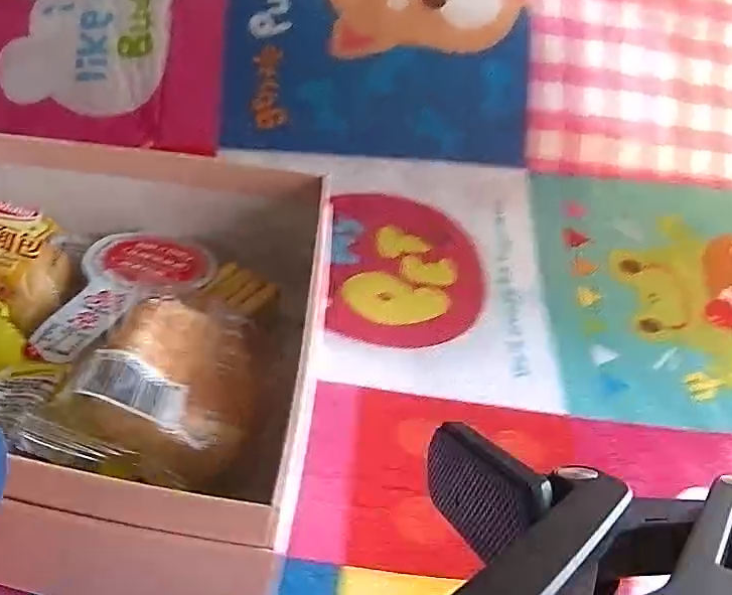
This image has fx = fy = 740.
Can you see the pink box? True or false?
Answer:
true
